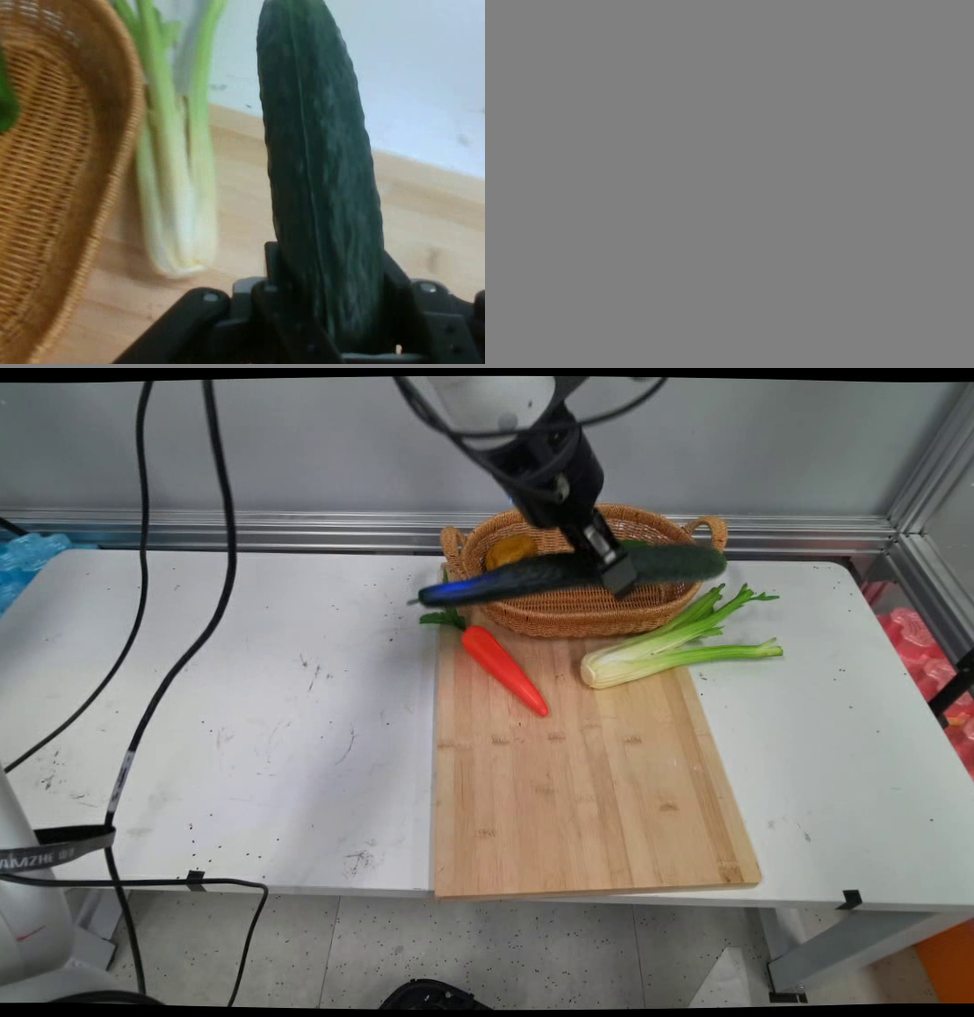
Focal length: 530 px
**Question:** depth of the basket seen at (52, 229)
**Answer:** about 0.406m

**Question:** What's the camera depth reading for the spot at pixel (121, 227)?
**Answer:** about 0.410m

**Question:** Does the cucumber seen at (320, 157) or the spot at pixel (92, 304) sit farther from the camera?
**Answer:** the spot at pixel (92, 304)

